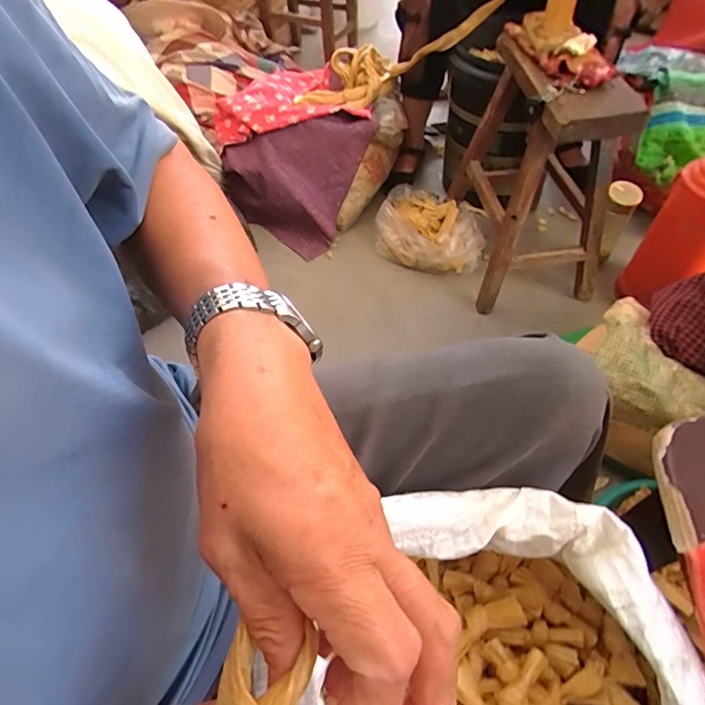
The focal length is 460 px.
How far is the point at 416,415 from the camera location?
13.71 inches

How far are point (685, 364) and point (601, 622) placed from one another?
47.1 centimetres

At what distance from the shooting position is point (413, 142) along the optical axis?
1.357m

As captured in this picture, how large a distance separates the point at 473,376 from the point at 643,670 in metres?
0.260

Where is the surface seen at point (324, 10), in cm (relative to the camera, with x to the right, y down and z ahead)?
(-10.4, -128.9, 174.2)

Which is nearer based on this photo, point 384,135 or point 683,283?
point 683,283

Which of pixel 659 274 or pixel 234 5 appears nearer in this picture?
pixel 659 274

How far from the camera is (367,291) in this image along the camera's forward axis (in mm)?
1200

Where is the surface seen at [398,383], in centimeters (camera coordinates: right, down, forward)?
(3.6, 2.4, 36.1)

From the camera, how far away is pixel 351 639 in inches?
5.82

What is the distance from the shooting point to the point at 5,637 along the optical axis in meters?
0.171

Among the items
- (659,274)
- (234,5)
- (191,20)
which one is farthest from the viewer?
(234,5)

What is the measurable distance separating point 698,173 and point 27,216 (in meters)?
1.049

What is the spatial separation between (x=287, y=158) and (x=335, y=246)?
0.801ft

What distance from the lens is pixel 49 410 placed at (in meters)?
0.182

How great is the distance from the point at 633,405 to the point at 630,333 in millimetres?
110

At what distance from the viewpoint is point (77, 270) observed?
21.7 centimetres

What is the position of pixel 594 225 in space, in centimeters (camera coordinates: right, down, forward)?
(51.5, -27.1, 98.4)

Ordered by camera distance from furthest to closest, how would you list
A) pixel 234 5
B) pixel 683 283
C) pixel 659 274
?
pixel 234 5, pixel 659 274, pixel 683 283

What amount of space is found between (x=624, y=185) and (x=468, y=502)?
0.976m

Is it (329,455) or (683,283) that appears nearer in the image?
(329,455)

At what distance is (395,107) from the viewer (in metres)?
1.201

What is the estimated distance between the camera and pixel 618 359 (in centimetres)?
69.0
